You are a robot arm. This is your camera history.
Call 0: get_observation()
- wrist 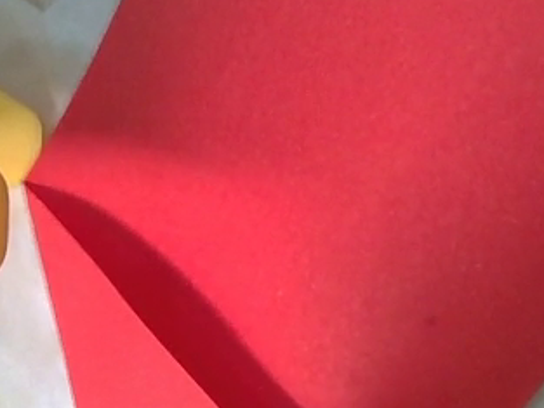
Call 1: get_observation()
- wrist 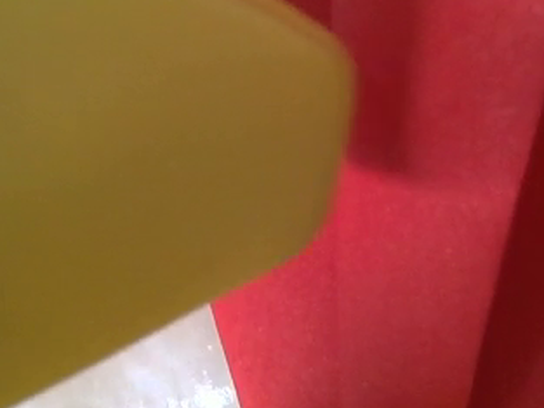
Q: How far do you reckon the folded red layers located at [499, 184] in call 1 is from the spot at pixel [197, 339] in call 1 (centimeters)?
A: about 5.4 cm
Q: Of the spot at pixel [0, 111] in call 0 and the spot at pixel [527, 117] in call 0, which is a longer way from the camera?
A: the spot at pixel [0, 111] in call 0
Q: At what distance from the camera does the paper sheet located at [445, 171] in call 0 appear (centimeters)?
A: about 10.0 cm
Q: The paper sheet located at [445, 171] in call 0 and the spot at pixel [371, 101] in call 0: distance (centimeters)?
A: about 1.6 cm
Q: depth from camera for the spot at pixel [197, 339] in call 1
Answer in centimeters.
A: about 10.6 cm
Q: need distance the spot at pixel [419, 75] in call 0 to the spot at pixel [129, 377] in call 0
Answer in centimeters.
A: about 7.7 cm
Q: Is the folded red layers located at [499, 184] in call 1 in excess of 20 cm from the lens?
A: no
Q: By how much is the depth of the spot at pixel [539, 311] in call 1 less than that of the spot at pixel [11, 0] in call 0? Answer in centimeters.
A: 8.4 cm
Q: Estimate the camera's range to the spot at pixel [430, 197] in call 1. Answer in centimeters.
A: about 7.8 cm
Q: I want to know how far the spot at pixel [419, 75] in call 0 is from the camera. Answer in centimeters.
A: about 10.3 cm
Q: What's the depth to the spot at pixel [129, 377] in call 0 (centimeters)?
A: about 13.0 cm
